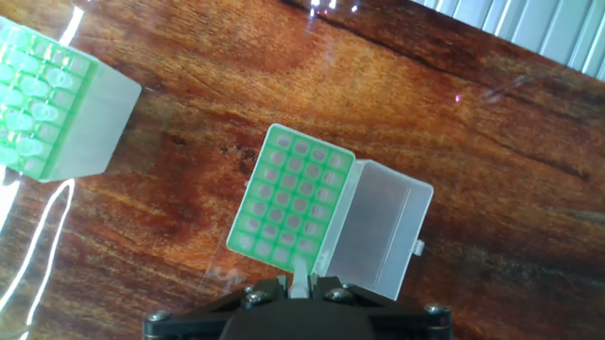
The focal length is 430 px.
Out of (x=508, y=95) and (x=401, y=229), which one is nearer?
(x=401, y=229)

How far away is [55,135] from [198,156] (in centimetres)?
16.6

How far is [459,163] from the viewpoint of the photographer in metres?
0.533

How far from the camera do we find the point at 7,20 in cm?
39.9

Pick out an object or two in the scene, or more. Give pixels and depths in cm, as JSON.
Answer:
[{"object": "lid", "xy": [379, 231], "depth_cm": 50.5}, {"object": "whitish holder", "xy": [95, 123], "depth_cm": 44.0}]

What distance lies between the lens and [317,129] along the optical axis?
20.84 inches

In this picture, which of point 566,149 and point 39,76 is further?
point 566,149

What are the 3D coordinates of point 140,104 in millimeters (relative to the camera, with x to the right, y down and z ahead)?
(-202, -76, 525)

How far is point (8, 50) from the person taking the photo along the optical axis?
388 millimetres

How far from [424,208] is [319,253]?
0.417ft

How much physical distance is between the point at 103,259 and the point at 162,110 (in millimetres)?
195

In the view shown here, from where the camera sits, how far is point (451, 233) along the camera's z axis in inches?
21.00

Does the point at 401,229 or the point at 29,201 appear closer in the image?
the point at 401,229

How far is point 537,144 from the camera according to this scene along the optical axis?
0.535 metres

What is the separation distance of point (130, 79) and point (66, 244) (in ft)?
0.708

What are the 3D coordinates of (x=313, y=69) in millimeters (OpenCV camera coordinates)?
(10, -120, 529)

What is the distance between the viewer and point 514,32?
0.535 meters

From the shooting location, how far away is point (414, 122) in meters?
0.532
